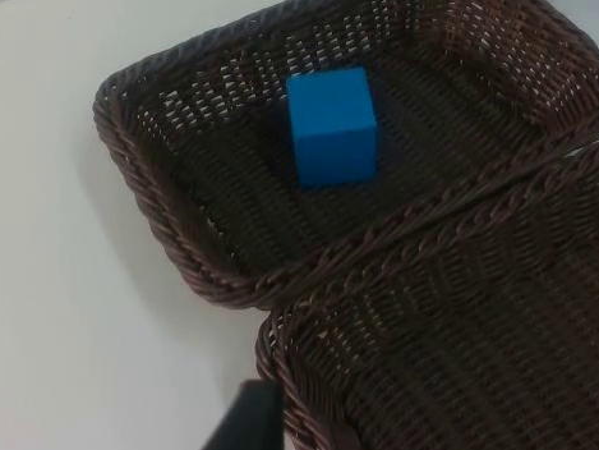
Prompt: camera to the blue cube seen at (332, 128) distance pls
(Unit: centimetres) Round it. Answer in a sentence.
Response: The depth is 46 cm.

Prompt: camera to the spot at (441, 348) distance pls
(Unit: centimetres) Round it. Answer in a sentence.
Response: The depth is 44 cm.

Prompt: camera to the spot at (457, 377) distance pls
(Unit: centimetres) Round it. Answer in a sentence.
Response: The depth is 43 cm.

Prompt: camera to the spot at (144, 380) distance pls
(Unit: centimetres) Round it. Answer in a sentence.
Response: The depth is 45 cm.

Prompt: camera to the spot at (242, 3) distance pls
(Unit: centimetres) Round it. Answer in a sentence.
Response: The depth is 63 cm.

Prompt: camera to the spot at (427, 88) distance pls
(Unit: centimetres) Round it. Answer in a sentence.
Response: The depth is 55 cm.

